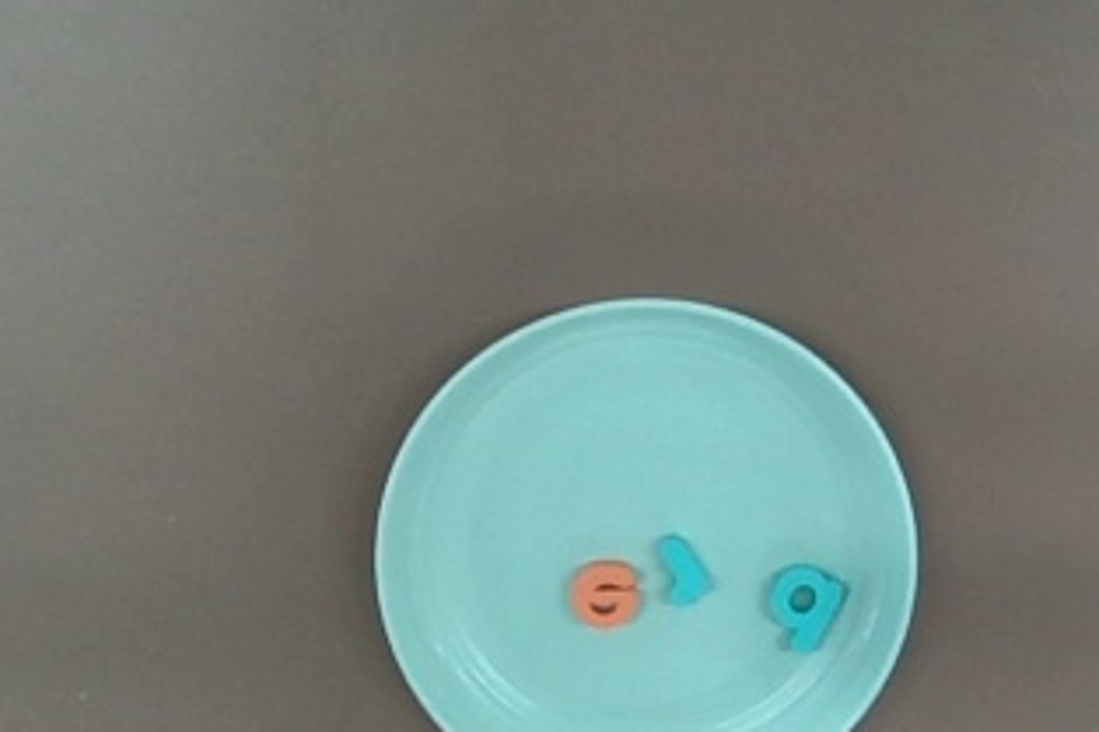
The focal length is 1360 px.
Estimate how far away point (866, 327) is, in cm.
50.8
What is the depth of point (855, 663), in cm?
51.1
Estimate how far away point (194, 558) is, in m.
0.526
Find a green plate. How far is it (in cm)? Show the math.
Pixel: (677, 443)
Endpoints: (408, 438), (887, 678)
Apparent span = √((887 - 408)² + (678 - 438)²) = 536 px
True span ≈ 19.9 cm
Distance = focal length × true span / apparent span = 1360 × 19.9 / 536 = 50.5 cm
